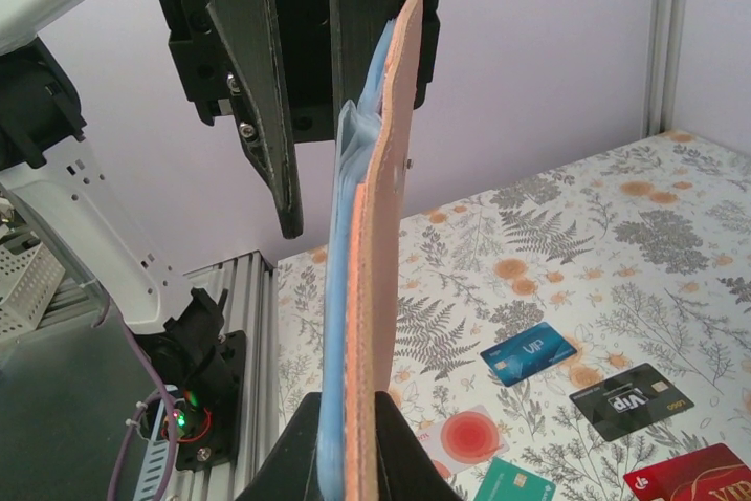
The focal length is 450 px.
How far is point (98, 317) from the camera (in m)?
0.790
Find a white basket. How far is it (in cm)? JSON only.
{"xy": [1, 273], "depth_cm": 104.3}
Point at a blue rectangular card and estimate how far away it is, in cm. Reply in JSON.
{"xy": [537, 348], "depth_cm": 48.3}
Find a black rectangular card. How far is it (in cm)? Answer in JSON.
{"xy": [634, 398], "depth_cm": 40.9}
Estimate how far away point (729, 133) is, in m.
0.650
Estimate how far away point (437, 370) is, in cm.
50.0
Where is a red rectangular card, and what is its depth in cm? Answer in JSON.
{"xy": [702, 477], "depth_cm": 34.5}
